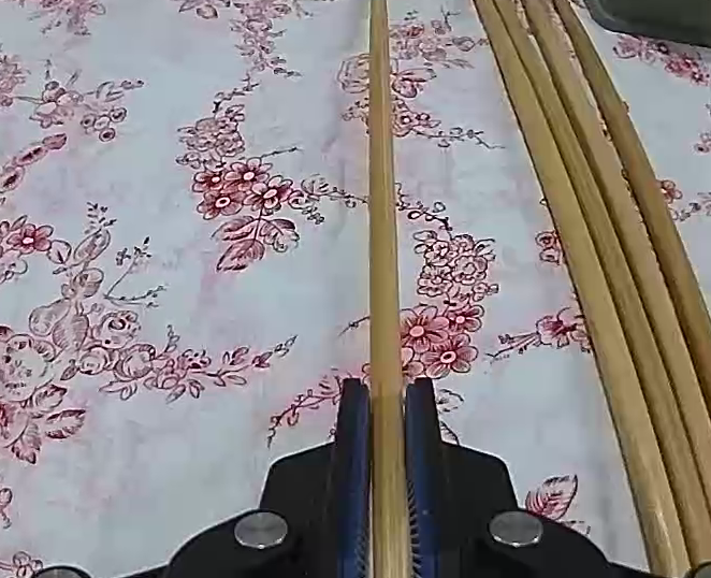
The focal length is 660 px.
how much further back is the spot at (505, 246) compared to the spot at (351, 438)
Options: 6.2 cm | 11.3 cm | 3.3 cm | 1.8 cm
6.2 cm
What's the z-distance of the spot at (528, 6) from the camera?
Options: 13.0 cm | 7.6 cm | 22.3 cm
22.3 cm
What distance is the spot at (691, 118) from the camera at?
Options: 14.0 cm | 20.1 cm | 28.6 cm
20.1 cm
From the camera's point of view, is the spot at (127, 118) more than 10 cm away?
Options: No | Yes
Yes
How far away from the viewer does the spot at (105, 191) sit?
Options: 2.5 cm | 16.3 cm | 8.7 cm | 4.7 cm
16.3 cm
How far from the camera would you say the spot at (467, 315) is?
Options: 15.0 cm | 31.5 cm | 66.0 cm
15.0 cm
what is distance between the spot at (505, 246) and the spot at (467, 315)
Options: 4.8 cm | 0.6 cm | 1.2 cm | 2.4 cm
2.4 cm
For the log: distance between the spot at (691, 118) and the spot at (105, 191)?
Options: 28.9 cm | 18.6 cm
18.6 cm
